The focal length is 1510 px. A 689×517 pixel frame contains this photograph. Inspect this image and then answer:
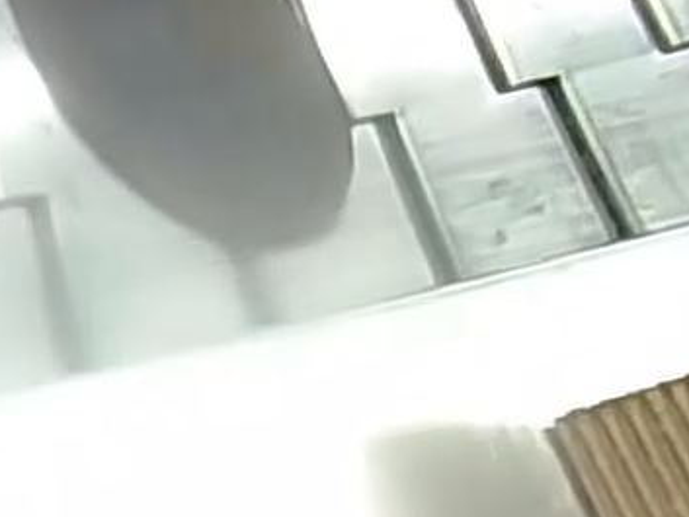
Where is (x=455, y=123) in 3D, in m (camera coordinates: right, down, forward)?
(0.039, -0.048, 0.548)

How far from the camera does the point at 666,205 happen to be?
1.778ft

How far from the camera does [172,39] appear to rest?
545 mm

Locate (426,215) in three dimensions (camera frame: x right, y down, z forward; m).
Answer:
(0.027, -0.015, 0.528)

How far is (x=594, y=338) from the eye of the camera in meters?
0.47

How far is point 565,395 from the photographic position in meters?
0.46

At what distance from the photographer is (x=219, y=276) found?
515 mm

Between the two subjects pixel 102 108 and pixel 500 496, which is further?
pixel 102 108

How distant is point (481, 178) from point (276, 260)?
7.9 centimetres

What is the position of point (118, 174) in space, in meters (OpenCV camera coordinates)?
(-0.079, -0.029, 0.524)

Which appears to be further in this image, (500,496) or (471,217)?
(471,217)

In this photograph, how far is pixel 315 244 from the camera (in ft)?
1.71

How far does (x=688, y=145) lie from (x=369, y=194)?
11.6 centimetres

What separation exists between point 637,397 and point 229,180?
154 mm

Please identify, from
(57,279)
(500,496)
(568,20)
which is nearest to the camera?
(500,496)

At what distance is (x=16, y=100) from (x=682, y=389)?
244 mm

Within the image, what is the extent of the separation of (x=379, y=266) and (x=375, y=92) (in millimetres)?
68

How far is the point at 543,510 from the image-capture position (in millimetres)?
449

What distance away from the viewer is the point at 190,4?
0.55m

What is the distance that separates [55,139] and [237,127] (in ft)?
0.21

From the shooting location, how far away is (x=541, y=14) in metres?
0.58

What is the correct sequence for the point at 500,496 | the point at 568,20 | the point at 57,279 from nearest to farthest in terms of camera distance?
the point at 500,496
the point at 57,279
the point at 568,20
